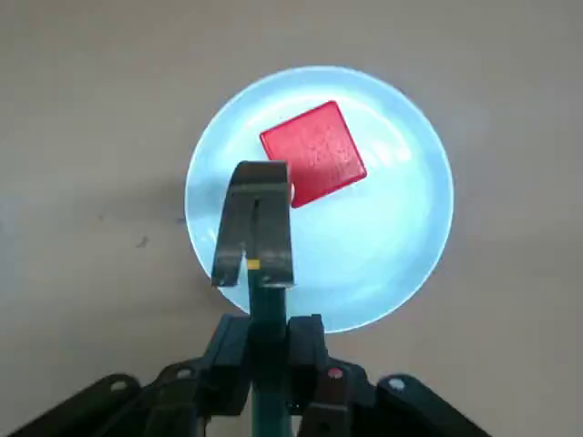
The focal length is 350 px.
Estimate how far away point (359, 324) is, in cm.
25.8
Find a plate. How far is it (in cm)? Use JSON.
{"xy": [383, 246], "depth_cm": 26.2}
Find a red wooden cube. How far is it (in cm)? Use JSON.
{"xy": [315, 154], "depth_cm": 21.2}
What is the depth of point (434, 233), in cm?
25.3
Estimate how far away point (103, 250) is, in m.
0.270
